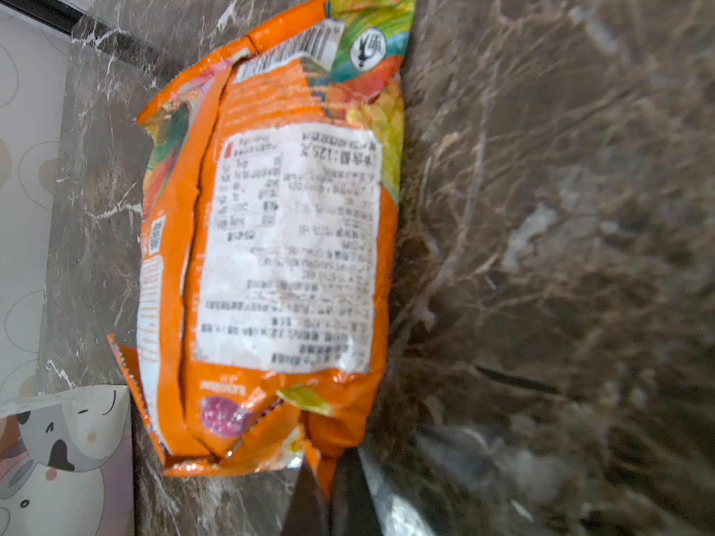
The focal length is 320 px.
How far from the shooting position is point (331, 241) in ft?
0.25

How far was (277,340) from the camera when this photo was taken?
2.86 inches

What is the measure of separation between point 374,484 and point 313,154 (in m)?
0.09

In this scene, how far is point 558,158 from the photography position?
7.6 cm

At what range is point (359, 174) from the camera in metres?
0.08

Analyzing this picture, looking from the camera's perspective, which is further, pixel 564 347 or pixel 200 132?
pixel 200 132

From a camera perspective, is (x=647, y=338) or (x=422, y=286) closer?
(x=647, y=338)

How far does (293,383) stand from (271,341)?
0.01 meters

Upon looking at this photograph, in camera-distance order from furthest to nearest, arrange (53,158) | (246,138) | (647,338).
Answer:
(53,158) > (246,138) > (647,338)

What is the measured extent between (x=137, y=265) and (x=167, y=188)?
6.22 inches

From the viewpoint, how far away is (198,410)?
8.1cm

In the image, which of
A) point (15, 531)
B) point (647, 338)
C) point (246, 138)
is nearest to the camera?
point (647, 338)

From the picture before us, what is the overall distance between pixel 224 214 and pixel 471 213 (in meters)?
0.07

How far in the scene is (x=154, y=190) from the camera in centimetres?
11.1

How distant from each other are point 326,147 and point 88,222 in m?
0.35

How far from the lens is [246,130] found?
89mm

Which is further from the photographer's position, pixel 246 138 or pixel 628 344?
pixel 246 138

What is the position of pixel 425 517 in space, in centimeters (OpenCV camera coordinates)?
(1.8, 6.3, 8.9)

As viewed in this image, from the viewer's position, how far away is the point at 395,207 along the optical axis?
3.31 inches

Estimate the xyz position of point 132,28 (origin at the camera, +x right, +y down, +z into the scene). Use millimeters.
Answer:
(-191, -190, 256)

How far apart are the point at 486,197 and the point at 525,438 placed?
54 mm

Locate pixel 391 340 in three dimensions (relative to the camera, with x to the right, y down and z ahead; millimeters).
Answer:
(10, 20, 98)

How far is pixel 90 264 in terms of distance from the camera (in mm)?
299
